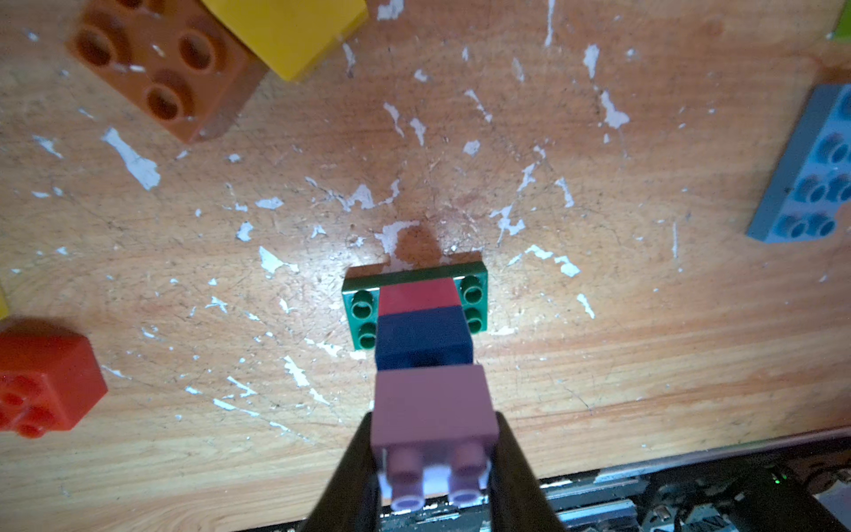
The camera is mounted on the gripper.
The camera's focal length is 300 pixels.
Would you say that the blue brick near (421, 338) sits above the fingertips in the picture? yes
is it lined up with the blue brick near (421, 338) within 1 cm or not no
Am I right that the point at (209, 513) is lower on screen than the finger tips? yes
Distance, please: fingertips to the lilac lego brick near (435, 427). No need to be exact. approx 0.02 m
